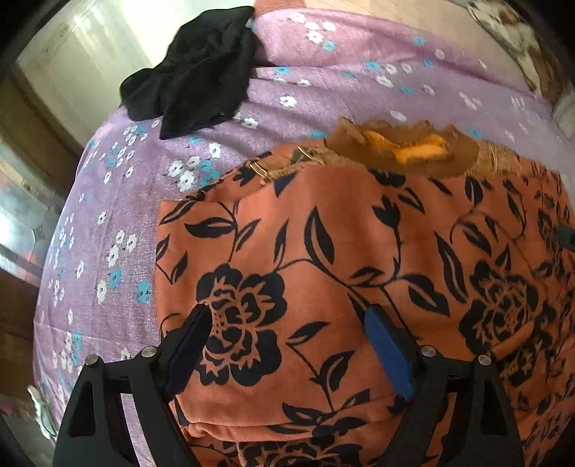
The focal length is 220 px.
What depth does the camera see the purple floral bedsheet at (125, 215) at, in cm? I'd estimate 21.1 centimeters.
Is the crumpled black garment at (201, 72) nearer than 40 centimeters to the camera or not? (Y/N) Y.
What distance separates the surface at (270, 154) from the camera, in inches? About 7.3 inches.
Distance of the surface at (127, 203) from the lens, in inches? Depth: 8.6 inches.
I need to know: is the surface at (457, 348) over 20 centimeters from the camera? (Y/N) N.
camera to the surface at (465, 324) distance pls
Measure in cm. Roughly 9.3 centimeters from the viewpoint.
